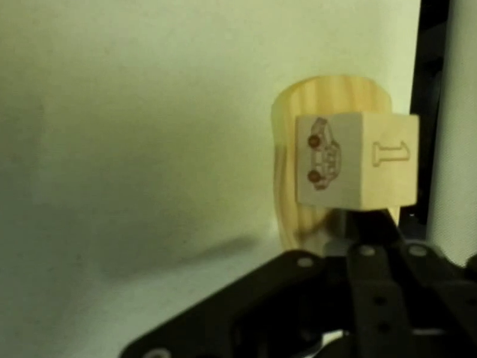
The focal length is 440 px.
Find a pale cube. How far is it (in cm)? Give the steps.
Position in the image: (342, 161)
Edges: (296, 161), (418, 161)
Size in the image = 418 − 296 = 122 px
Physical size ≈ 4.3 cm
Depth = focal length × physical size / size in the image = 440 × 4.3 / 122 = 15.5 cm
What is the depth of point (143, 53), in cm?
12.8
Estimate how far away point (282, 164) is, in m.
0.16
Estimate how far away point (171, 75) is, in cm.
13.4
